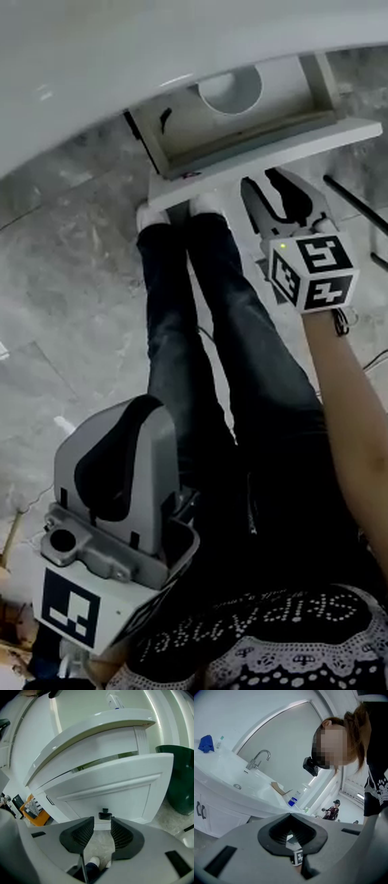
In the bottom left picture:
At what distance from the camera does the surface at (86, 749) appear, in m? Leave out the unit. 0.19
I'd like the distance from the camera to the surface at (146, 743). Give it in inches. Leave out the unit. 5
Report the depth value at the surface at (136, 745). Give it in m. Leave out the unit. 0.15
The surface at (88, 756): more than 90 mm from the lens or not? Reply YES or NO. YES.
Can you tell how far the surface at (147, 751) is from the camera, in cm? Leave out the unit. 14
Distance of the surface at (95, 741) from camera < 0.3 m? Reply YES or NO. YES.
